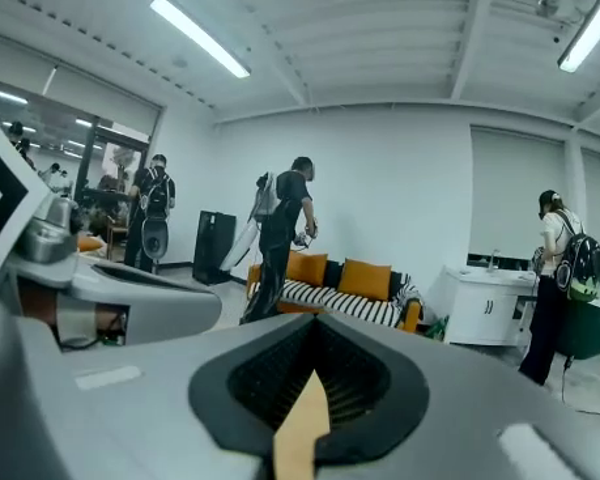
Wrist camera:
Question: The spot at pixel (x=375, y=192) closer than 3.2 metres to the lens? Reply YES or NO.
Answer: YES.

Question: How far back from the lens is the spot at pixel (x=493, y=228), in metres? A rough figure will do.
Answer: 1.61 metres.

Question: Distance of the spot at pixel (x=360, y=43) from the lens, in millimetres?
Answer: 1288 millimetres.

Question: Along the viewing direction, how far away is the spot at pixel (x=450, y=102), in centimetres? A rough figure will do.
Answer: 152 centimetres.

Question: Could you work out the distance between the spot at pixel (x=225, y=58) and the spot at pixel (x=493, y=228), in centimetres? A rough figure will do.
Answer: 327 centimetres.

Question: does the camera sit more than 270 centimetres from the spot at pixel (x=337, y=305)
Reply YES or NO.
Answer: NO.

